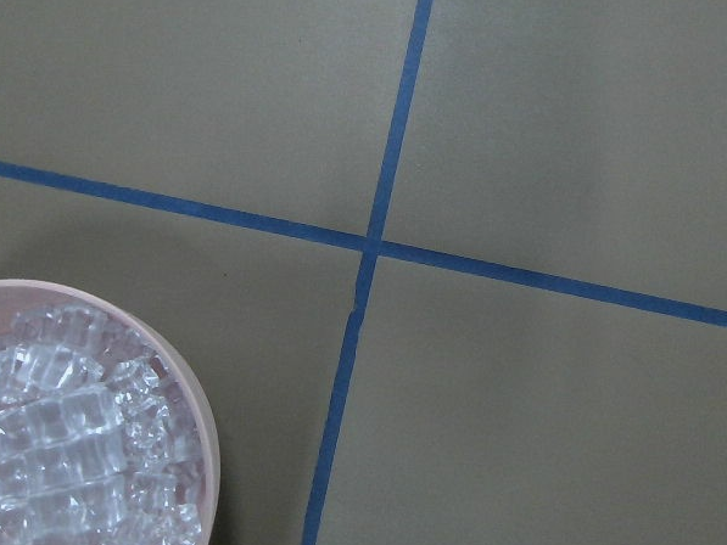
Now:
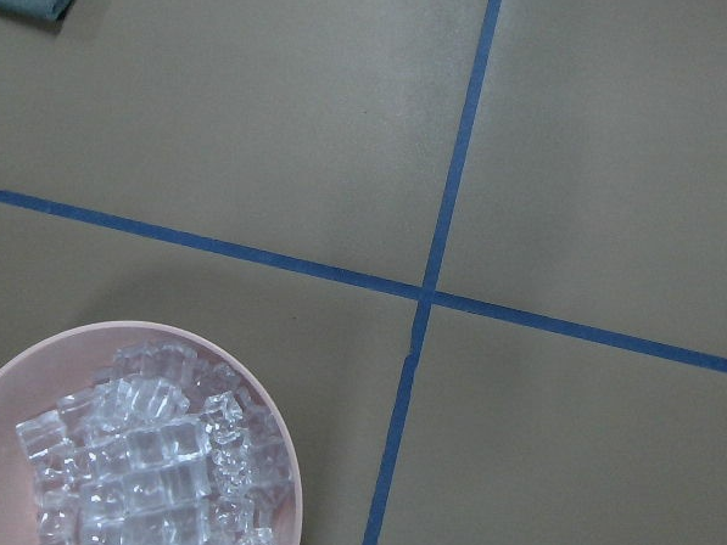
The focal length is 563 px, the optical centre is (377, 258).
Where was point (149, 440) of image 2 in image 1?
[52, 413]
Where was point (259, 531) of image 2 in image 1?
[182, 507]
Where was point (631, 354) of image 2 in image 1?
[599, 305]
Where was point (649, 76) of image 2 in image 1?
out of view
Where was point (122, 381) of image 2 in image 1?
[18, 348]
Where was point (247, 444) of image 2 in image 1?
[163, 414]
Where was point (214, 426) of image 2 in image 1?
[126, 395]
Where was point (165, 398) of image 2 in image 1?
[69, 365]
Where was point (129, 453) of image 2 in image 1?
[30, 427]
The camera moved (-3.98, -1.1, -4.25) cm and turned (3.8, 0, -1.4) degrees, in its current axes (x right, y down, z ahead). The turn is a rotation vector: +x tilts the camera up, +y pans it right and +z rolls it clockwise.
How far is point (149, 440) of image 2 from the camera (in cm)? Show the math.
Same point in image 1: (52, 413)
Lens distortion: small
Corrected for the turn = (52, 413) rotated by (-3.8, 0, 1.4) degrees = (41, 446)
Shift in x = 41 - 149 = -108 px
Pixels from centre = 41 - 377 = -336 px
Depth = (focal length * move right - pixels from centre * move ahead) / shift = (563 * (-3.98) - (-336) * (-4.25)) / (-108) = (-2240.74 - 1428) / (-108) = -3668.74 / (-108) = 34.0 cm
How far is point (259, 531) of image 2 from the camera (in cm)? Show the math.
Same point in image 1: (182, 507)
Lens distortion: small
Corrected for the turn = (182, 507) rotated by (-3.8, 0, 1.4) degrees = (169, 548)
Shift in x = 169 - 259 = -90 px
Pixels from centre = 169 - 377 = -208 px
Depth = (focal length * move right - pixels from centre * move ahead) / shift = (563 * (-3.98) - (-208) * (-4.25)) / (-90) = (-2240.74 - 884) / (-90) = -3124.74 / (-90) = 34.7 cm
